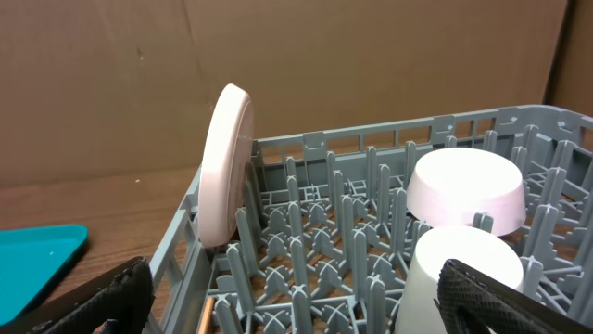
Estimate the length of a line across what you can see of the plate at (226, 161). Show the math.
Physical size: about 15.7 cm
Opposite edges: (210, 246), (238, 88)
Size in pixels = sqrt((238 - 210)^2 + (246 - 88)^2) = 160 px
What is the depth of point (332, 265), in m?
0.314
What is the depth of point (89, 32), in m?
0.523
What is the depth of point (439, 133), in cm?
43.5
